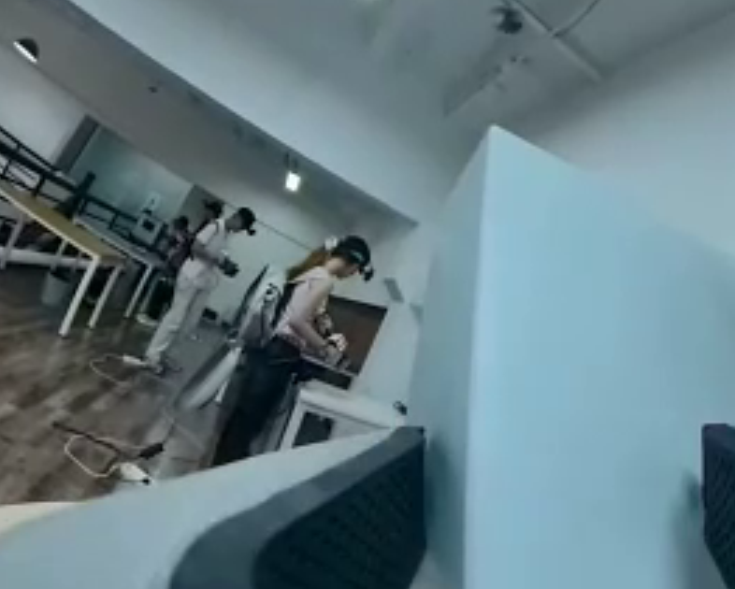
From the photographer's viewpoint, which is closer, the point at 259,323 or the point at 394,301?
the point at 259,323

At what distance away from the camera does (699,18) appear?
1.335 m

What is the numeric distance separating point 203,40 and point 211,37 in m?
0.069

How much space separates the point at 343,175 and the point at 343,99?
64.1 cm

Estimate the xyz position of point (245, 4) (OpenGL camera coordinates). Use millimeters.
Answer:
(-1177, 2252, -3236)

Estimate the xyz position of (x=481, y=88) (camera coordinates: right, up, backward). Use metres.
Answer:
(0.751, 1.531, -2.880)

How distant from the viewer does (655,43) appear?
164.7cm

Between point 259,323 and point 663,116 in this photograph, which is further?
point 259,323

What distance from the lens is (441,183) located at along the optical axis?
3638mm

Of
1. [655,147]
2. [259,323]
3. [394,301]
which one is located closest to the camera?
[655,147]

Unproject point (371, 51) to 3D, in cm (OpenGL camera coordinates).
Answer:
(-9.2, 202.9, -341.8)

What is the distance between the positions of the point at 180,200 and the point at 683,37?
6.490 m

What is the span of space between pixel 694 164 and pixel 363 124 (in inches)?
109.80

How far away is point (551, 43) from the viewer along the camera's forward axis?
2114mm

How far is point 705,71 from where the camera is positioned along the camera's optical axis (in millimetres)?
1245

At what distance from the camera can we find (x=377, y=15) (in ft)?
10.470

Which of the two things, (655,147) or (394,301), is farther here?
(394,301)

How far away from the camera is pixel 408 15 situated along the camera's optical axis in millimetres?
2721

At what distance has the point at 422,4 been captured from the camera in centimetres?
253.6

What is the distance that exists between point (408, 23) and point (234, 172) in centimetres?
392.8

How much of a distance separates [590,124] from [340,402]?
206.7 centimetres

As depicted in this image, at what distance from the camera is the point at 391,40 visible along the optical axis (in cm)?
311.9

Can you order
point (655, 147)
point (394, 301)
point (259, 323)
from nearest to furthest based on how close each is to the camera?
point (655, 147), point (259, 323), point (394, 301)
